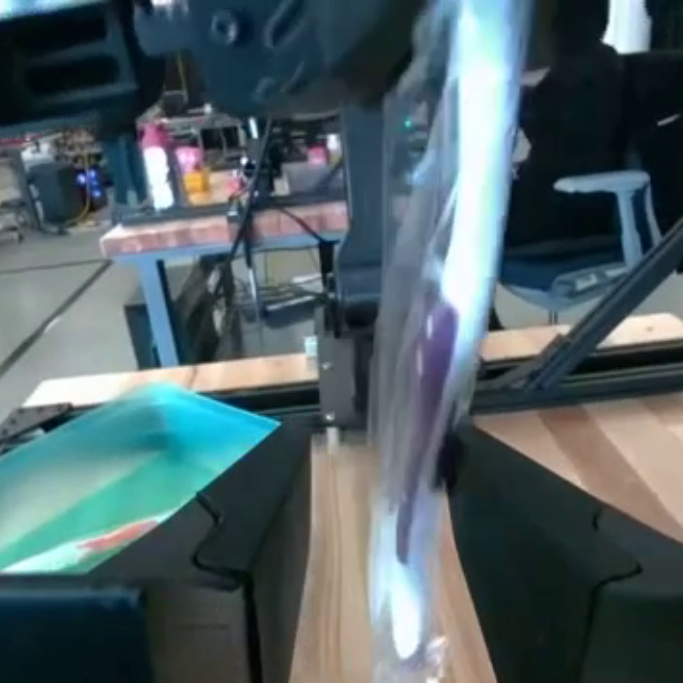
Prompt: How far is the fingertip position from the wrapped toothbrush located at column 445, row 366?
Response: I estimate 3.1 cm.

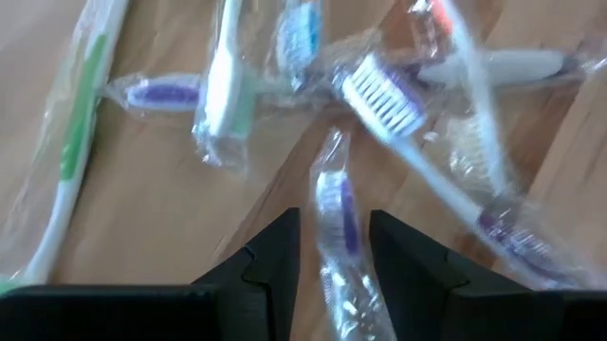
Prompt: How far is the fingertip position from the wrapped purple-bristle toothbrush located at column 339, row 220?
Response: I estimate 0.4 cm.

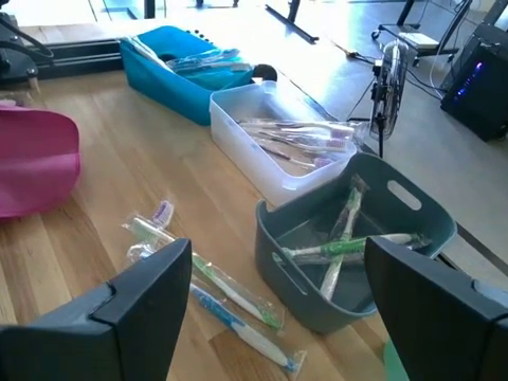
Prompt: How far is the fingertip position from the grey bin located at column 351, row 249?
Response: I estimate 29.2 cm.

